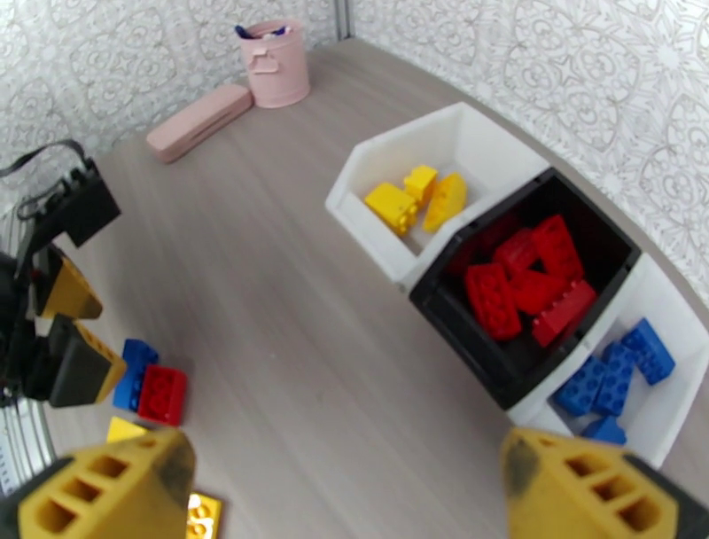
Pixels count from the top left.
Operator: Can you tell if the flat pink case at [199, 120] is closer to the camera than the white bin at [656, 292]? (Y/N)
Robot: N
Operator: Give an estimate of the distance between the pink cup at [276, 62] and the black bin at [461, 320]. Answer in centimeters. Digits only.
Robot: 40
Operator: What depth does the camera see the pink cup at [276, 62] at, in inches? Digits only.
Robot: 17
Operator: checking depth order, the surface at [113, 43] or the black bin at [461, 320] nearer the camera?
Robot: black bin at [461, 320]
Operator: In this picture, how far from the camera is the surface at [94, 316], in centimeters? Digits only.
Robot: 27
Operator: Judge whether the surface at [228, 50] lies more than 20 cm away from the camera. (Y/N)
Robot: Y
